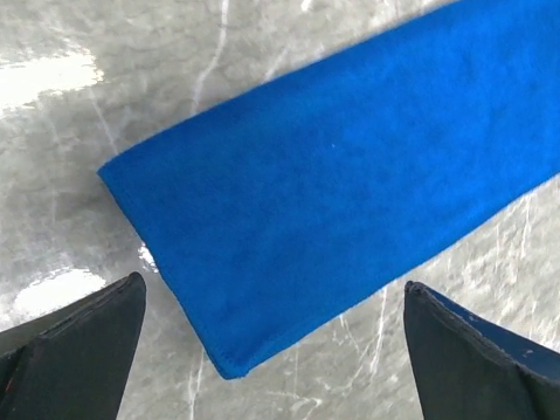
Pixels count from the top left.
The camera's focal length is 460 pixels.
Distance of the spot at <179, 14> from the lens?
The camera is 23.3cm from the spot at <179, 14>.
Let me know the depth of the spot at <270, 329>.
The spot at <270, 329> sits about 28.1cm away.
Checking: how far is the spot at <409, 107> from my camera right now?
About 29.0cm from the camera.
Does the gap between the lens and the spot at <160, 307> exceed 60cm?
no
